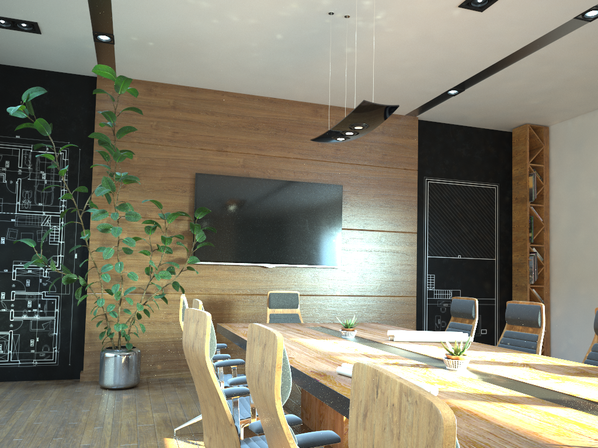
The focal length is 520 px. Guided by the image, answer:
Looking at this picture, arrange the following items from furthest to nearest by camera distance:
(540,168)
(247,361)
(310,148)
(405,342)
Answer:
(540,168) → (310,148) → (405,342) → (247,361)

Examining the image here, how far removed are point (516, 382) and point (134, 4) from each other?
4.40m

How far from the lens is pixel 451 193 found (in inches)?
313

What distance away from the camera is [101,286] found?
18.9 ft

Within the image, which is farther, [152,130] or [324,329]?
[152,130]

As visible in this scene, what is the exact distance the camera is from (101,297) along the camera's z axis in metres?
5.68

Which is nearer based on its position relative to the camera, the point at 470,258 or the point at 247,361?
the point at 247,361

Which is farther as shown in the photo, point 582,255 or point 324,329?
point 582,255

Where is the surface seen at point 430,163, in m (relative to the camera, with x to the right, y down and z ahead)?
(2.00, -1.28, 7.87)

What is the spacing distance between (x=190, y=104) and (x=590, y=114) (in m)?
5.56

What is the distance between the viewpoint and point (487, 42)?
5267 mm

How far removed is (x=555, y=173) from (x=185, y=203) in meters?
5.53

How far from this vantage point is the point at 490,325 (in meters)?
8.06

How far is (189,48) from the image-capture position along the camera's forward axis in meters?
5.55

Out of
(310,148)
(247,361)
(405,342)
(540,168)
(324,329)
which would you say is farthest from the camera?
(540,168)

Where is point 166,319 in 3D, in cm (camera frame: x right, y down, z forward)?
(-166, 90, 645)

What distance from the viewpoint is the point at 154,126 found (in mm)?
6521

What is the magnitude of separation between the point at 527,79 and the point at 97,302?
559cm

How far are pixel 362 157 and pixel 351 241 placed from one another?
122 centimetres

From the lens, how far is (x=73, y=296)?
245 inches

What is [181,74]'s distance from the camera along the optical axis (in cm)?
630

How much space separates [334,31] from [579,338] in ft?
17.9

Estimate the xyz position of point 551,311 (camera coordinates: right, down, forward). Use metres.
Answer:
(3.83, 0.97, 7.84)
